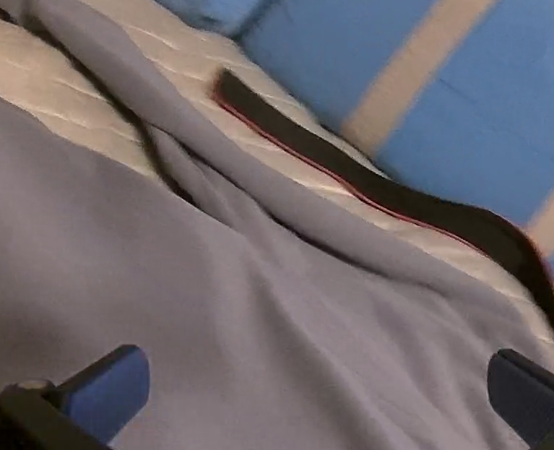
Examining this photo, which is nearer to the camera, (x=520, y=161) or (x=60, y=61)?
(x=60, y=61)

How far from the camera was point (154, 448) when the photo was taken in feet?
0.717

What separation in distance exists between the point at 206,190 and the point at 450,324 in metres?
0.212

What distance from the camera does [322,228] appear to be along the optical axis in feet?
1.340

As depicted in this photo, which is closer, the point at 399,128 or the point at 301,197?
the point at 301,197

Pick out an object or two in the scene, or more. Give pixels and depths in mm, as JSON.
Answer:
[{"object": "black strap", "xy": [375, 183], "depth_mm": 523}]

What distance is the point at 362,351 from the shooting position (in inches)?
13.81

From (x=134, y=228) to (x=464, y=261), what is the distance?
1.027ft

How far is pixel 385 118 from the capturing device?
1.817 ft

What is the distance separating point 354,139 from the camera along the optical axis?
0.577 m

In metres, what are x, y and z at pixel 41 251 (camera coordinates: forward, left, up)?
(0.261, 0.123, -0.013)

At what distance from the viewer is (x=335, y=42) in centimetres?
55.7

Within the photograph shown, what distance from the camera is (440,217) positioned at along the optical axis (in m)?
0.508

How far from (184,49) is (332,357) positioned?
0.379 meters

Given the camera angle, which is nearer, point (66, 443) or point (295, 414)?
point (66, 443)

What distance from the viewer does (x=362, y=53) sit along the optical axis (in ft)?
1.801

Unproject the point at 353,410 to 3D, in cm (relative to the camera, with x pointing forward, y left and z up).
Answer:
(27.8, -4.0, -10.1)

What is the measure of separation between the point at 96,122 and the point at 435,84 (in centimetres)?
33.7
